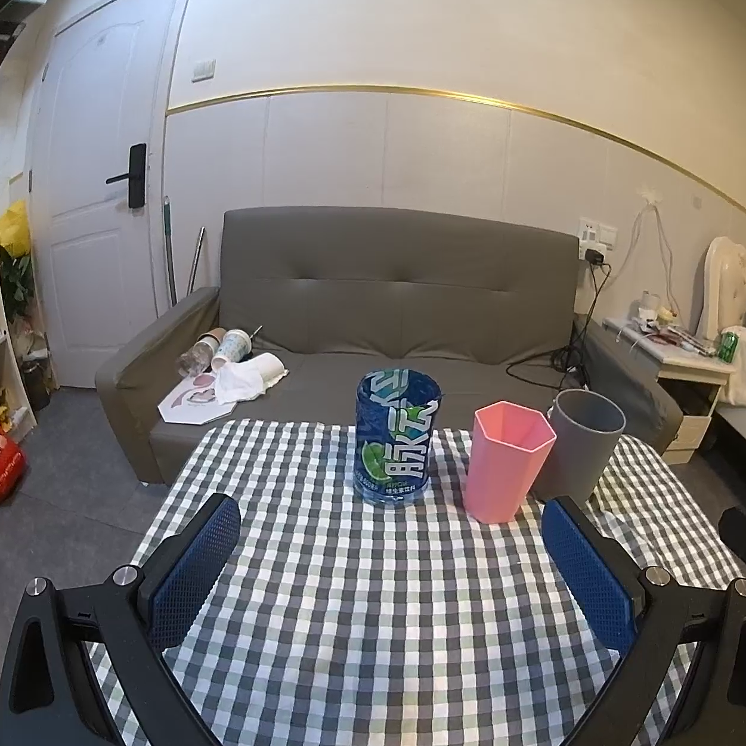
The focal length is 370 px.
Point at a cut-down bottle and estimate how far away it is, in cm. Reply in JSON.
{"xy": [398, 438], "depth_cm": 27.8}
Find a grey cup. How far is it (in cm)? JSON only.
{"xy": [583, 447], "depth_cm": 27.8}
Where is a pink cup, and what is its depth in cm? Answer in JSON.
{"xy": [505, 462], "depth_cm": 26.5}
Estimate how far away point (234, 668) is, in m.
0.170
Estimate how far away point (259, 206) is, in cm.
104.0
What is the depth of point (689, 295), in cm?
115.8
